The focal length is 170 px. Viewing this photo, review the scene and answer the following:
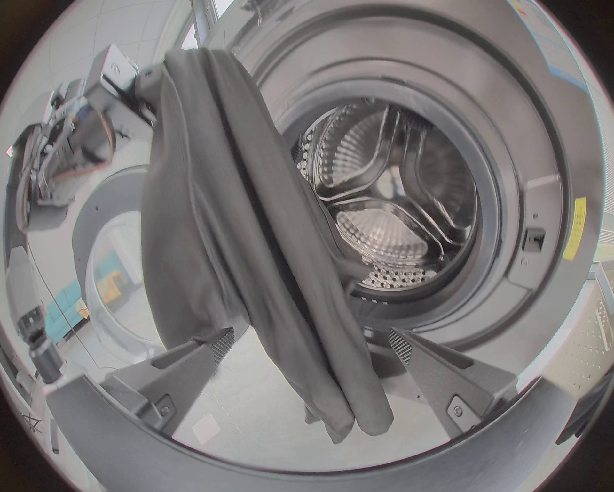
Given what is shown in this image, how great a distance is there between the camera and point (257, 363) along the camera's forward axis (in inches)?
21.29

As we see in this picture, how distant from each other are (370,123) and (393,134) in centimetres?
6.8

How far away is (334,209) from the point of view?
538 mm

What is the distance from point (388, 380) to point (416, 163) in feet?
1.621

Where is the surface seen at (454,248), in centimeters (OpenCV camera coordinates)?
(38.9, 0.6, 35.0)

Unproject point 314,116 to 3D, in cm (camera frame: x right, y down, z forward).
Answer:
(0.8, -14.0, 15.2)

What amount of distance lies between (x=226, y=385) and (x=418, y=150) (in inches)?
36.50

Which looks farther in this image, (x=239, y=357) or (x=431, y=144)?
(x=239, y=357)

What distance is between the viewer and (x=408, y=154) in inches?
12.41

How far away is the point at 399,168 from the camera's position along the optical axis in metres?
0.342

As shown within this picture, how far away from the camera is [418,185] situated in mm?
336

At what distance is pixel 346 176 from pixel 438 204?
10.12 inches

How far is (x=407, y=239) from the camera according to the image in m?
0.431

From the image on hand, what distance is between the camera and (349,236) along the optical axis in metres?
0.548

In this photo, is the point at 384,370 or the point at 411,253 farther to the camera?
the point at 411,253

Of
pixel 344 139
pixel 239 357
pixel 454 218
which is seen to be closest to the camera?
pixel 454 218

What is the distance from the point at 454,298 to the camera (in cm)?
14.0

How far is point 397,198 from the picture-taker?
0.387m

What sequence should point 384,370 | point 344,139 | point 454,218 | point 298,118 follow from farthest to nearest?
point 344,139, point 454,218, point 384,370, point 298,118

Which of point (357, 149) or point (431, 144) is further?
point (357, 149)

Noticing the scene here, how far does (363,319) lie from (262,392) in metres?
0.468

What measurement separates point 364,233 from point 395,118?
33.5cm

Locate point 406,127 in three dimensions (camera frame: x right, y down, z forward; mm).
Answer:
(225, -270, 292)
